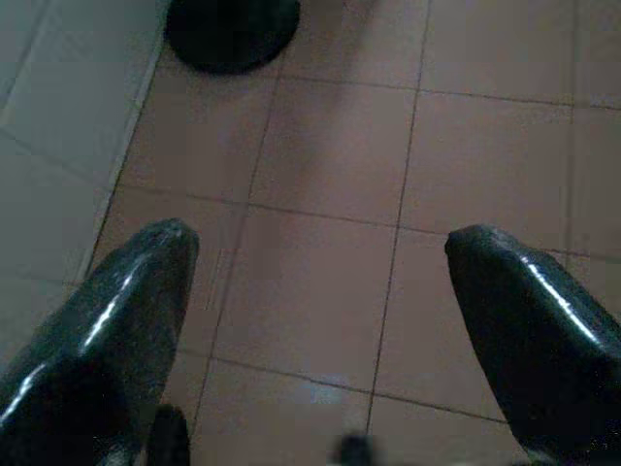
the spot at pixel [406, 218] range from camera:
73.5 cm
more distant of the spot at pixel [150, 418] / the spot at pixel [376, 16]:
the spot at pixel [376, 16]
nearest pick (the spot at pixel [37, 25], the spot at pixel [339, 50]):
the spot at pixel [37, 25]
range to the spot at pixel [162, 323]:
7.5 cm
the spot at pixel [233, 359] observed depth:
68.9 cm
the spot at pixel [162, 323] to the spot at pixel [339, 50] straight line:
86.9 cm
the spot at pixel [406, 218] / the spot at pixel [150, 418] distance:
69.5 cm
